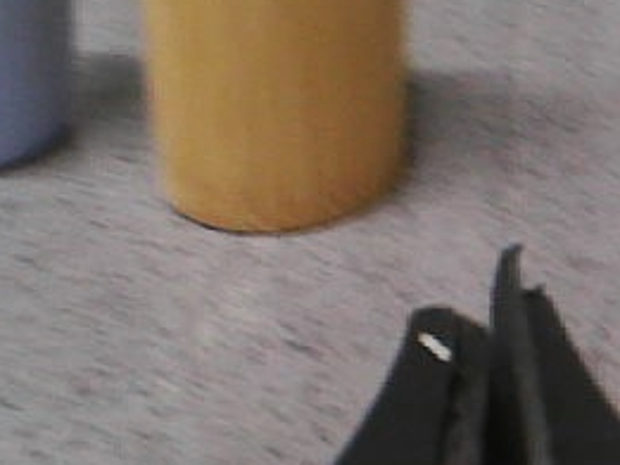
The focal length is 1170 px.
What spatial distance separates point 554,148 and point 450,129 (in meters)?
0.039

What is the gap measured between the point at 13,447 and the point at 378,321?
96 mm

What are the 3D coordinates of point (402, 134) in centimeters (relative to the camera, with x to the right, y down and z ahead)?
(3.0, -3.2, 38.1)

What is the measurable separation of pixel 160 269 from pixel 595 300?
12.7 centimetres

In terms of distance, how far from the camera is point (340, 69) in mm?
338

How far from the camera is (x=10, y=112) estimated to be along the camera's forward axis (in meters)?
0.397

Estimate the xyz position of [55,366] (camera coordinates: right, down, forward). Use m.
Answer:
(-0.065, 0.034, 0.327)

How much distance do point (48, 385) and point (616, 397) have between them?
145 millimetres

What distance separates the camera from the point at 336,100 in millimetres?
343

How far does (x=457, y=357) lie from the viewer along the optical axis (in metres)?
0.101

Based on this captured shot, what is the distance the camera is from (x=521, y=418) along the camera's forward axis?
9.1 centimetres

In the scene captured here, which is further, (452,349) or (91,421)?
(91,421)

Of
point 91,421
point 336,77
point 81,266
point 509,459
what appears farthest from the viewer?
point 81,266

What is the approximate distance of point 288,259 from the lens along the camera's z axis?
35.5 centimetres

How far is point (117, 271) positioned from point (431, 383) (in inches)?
10.58

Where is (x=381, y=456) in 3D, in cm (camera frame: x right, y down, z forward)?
(0.5, 1.6, 8.7)

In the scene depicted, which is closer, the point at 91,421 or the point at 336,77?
the point at 91,421

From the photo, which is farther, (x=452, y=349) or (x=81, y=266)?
(x=81, y=266)

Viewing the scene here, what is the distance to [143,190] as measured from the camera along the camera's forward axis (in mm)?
393

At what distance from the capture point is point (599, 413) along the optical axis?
90 millimetres

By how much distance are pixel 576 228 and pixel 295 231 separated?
0.086 metres

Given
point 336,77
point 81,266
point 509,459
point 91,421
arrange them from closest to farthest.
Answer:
point 509,459 → point 91,421 → point 336,77 → point 81,266

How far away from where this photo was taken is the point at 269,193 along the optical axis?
35.6 centimetres
